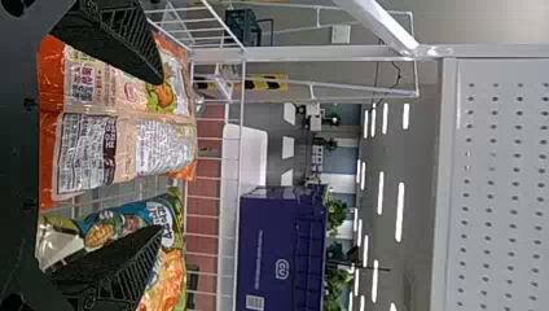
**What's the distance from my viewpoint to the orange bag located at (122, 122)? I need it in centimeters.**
21.3 cm.

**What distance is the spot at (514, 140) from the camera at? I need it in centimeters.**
31.4 cm.

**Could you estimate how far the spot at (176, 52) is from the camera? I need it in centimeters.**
31.3 cm.

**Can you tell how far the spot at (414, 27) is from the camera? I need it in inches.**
71.9 in.

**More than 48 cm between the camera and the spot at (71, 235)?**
No.

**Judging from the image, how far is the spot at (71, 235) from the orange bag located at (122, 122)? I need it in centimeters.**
9.1 cm.

